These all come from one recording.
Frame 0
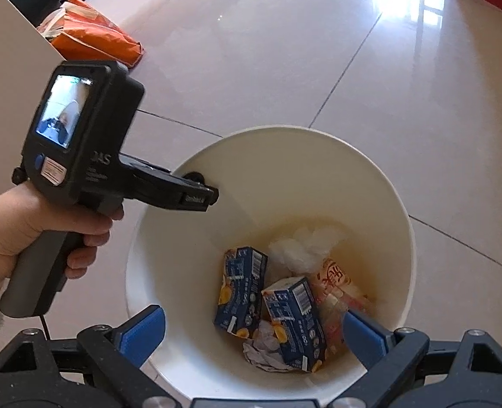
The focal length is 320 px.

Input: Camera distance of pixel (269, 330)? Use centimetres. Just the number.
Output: 40.1
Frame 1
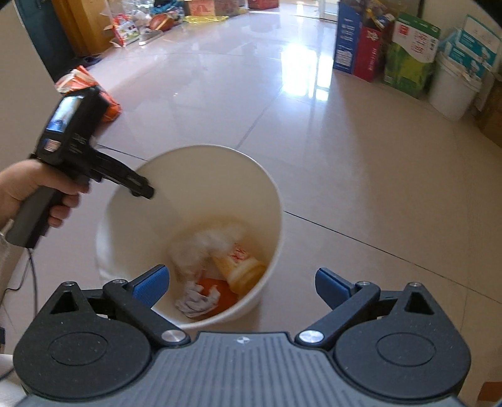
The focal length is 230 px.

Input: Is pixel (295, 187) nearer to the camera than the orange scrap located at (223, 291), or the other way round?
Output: orange scrap located at (223, 291)
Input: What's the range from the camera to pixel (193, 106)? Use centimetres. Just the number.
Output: 81.7
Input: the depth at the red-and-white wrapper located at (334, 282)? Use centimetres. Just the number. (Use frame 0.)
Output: 38.5
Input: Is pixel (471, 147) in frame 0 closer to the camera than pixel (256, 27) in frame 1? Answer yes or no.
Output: Yes.
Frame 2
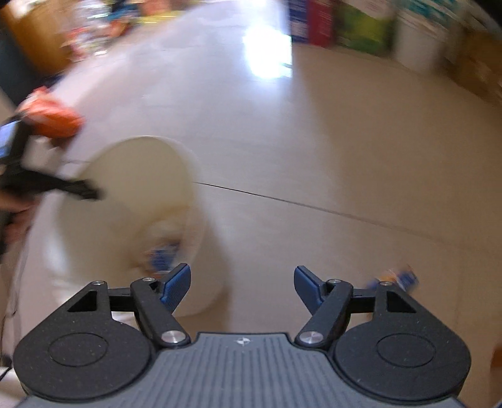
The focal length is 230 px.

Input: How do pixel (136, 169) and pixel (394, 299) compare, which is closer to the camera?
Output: pixel (394, 299)
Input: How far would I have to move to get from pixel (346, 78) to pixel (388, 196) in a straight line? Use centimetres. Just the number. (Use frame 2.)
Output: 51.1
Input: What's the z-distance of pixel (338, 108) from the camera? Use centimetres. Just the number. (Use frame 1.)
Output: 76.7
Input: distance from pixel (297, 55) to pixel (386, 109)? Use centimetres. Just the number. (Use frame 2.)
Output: 45.7
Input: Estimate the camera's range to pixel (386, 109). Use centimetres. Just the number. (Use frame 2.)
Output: 62.3
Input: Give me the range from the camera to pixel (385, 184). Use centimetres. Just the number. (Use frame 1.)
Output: 58.9
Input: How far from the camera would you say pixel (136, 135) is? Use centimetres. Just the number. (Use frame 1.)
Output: 75.7
